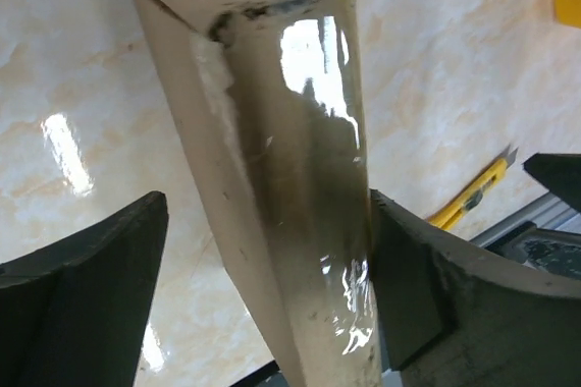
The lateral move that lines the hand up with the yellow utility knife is 8 inches to the right.
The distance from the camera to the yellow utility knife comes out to 16 inches.
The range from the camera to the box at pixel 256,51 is 3 inches.
